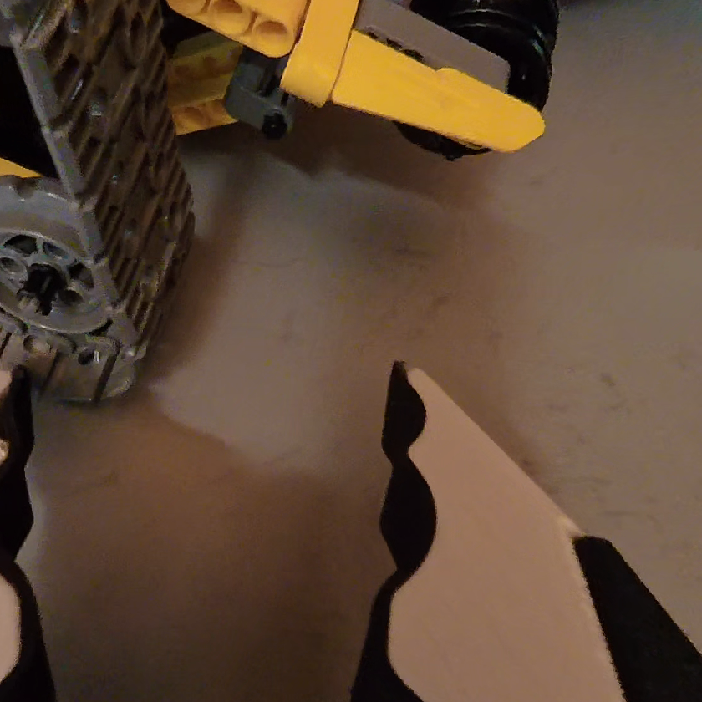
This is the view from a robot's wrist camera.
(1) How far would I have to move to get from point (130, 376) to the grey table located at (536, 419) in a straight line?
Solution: 5 inches
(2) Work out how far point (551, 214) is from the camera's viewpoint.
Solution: 10 inches
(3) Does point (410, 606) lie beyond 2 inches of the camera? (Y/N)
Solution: Y
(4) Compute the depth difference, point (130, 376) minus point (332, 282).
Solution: -2 inches
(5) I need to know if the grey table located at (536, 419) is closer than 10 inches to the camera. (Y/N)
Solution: Y
